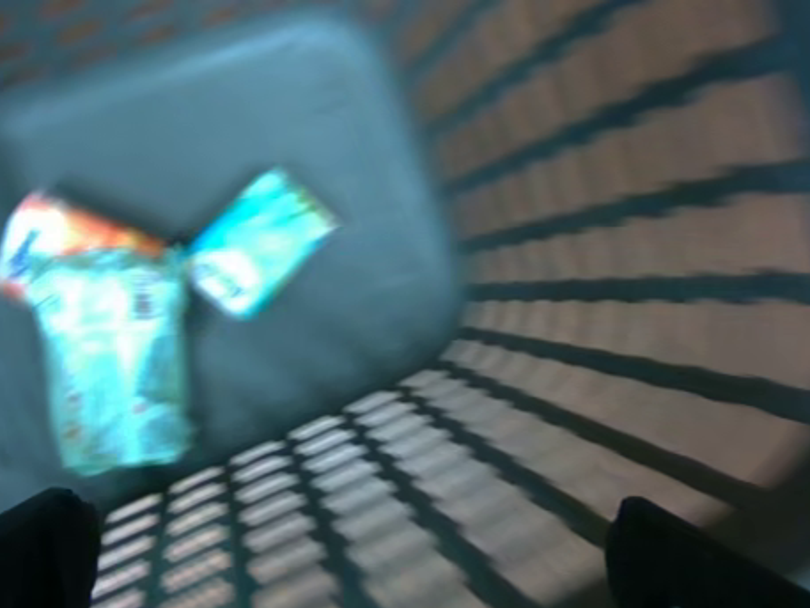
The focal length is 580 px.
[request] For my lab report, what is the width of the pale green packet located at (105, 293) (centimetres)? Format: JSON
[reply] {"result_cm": 7.0}
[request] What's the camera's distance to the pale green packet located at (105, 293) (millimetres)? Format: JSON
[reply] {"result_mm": 303}
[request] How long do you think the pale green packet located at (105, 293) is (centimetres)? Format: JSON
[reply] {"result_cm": 11.7}
